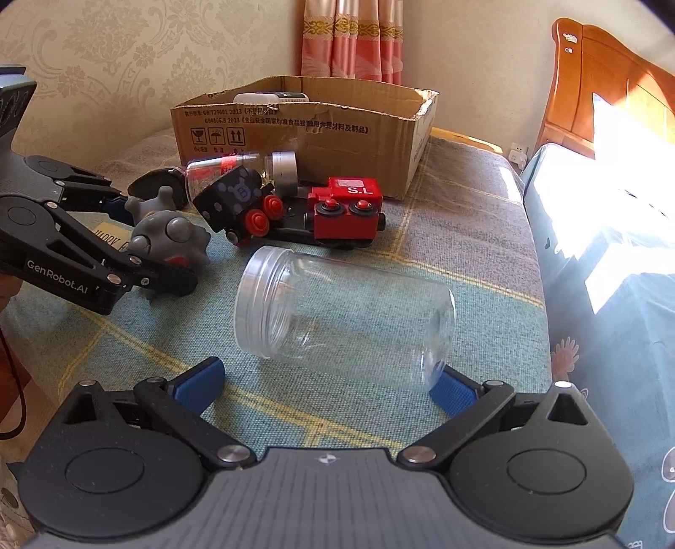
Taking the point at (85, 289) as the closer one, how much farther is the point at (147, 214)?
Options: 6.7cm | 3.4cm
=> 6.7cm
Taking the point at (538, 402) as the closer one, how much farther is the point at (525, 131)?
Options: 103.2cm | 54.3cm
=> 103.2cm
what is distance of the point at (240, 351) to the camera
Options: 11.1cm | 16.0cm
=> 16.0cm
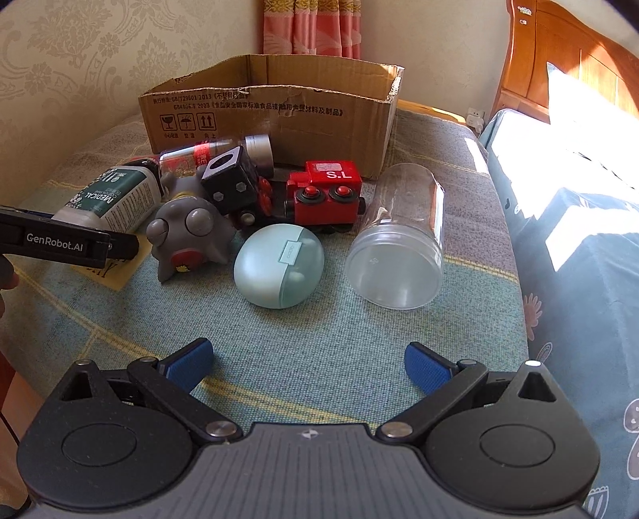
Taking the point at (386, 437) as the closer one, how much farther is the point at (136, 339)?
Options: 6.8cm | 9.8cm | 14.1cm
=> 9.8cm
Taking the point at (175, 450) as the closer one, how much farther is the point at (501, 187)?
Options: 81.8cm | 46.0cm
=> 81.8cm
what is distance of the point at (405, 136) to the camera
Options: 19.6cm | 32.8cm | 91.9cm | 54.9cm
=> 32.8cm
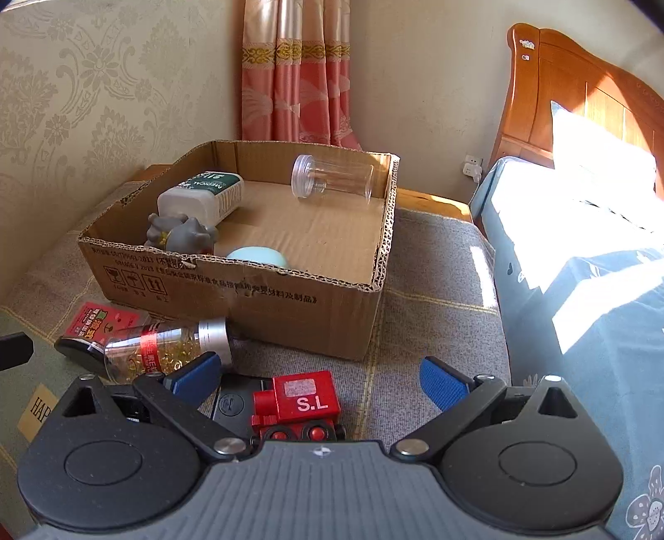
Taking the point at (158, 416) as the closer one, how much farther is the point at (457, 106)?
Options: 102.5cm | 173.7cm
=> 102.5cm
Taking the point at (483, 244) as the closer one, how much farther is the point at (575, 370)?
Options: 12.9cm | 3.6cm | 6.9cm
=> 6.9cm
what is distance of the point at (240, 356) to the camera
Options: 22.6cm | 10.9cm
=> 22.6cm
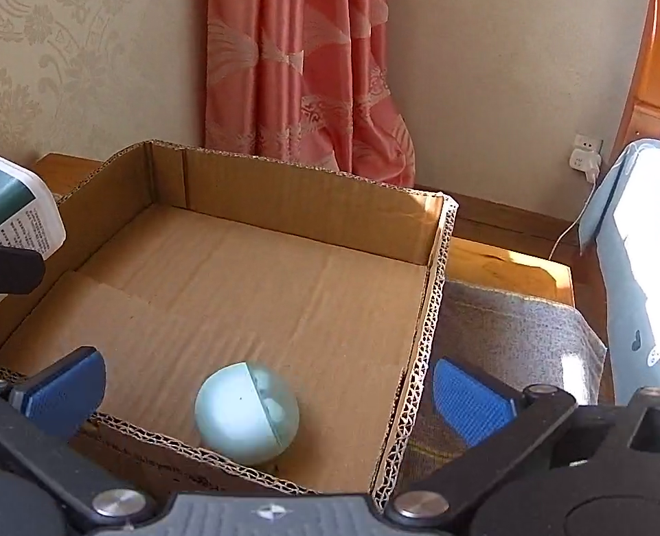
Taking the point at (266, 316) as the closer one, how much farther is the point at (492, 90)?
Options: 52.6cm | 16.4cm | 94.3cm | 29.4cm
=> 94.3cm
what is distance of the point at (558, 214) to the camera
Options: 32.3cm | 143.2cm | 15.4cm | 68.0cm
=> 143.2cm
